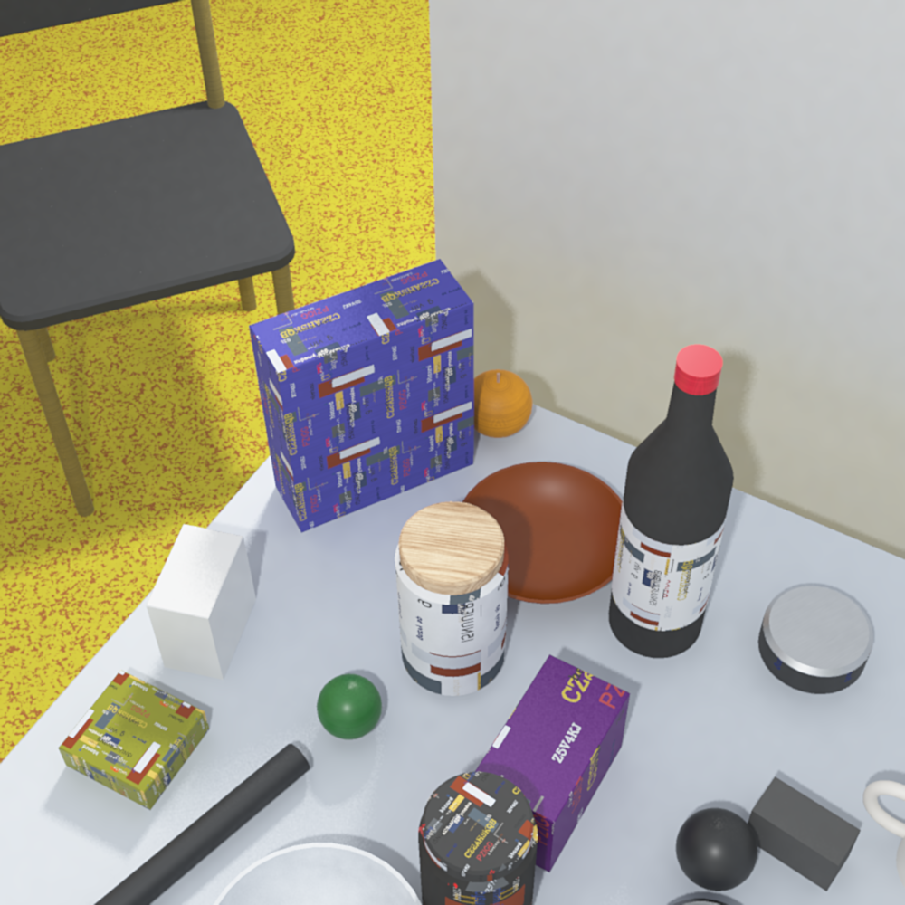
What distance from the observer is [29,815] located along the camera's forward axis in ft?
3.48

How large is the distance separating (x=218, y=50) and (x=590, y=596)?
7.883 feet

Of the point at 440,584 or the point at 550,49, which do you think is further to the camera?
the point at 550,49

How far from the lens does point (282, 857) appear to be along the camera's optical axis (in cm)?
99.0

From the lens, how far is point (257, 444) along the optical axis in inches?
97.97

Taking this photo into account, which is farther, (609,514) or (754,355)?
(754,355)

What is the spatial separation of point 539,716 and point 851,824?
0.23 m

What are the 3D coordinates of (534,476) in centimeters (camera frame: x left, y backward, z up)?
(-7.1, -124.0, -2.1)

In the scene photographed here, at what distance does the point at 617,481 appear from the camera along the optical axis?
49.73 inches

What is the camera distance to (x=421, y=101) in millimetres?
3123

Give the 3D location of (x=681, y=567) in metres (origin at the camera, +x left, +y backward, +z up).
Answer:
(-0.167, -1.052, -0.084)

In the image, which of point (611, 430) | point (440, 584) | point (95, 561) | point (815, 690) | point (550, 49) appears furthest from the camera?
point (95, 561)

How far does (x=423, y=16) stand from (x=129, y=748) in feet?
8.49

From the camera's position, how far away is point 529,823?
3.003ft

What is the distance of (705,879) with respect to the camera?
0.99 m

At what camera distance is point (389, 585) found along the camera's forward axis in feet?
3.92

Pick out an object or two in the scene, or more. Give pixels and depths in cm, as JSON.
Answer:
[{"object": "can", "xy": [814, 639], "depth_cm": 111.4}]

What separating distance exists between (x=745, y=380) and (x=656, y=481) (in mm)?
389
